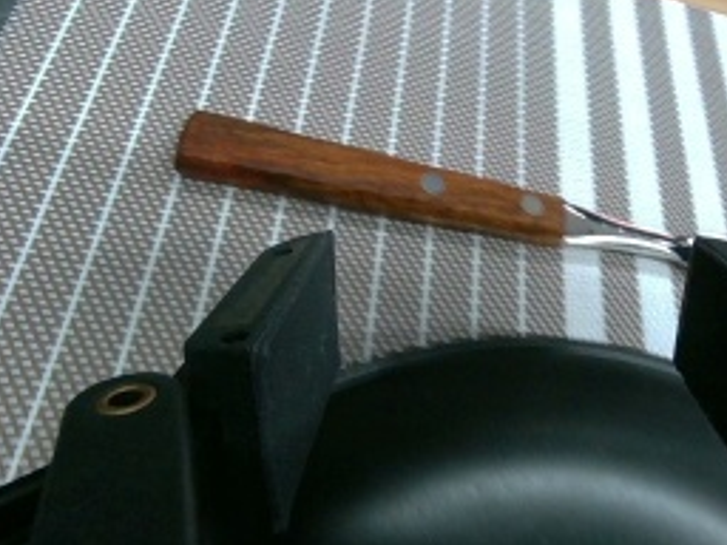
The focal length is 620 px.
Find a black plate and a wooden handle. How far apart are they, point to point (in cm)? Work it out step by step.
Black plate: pixel (523, 475), depth ≈ 10.5 cm
Wooden handle: pixel (239, 154), depth ≈ 15.1 cm
Offset across the image ≈ 9.0 cm
Depth offset = 15.1 − 10.5 = 4.6 cm
Total distance = √(offset across the image² + depth offset²) = √(9.0² + 4.6²) = 10.1 cm
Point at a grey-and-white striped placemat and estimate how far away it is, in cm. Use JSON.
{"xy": [367, 35], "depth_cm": 19.1}
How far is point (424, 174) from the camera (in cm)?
16.2
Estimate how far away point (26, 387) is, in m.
0.124
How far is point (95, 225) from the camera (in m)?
0.142
